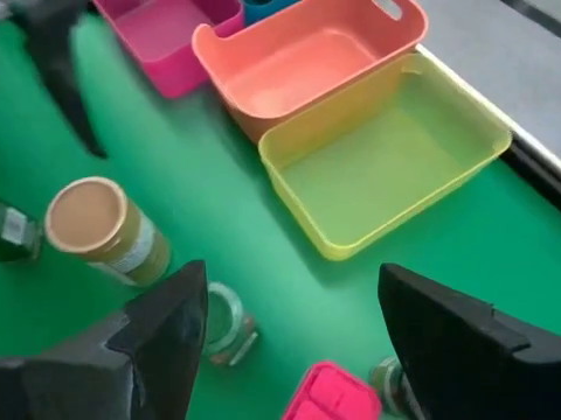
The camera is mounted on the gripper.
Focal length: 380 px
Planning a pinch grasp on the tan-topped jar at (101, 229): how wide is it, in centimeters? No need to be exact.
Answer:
5 centimeters
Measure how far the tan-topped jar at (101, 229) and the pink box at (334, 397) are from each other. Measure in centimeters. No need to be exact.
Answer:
19 centimeters
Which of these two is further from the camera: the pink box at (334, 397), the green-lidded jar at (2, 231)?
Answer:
The green-lidded jar
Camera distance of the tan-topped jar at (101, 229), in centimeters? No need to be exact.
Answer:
26 centimeters
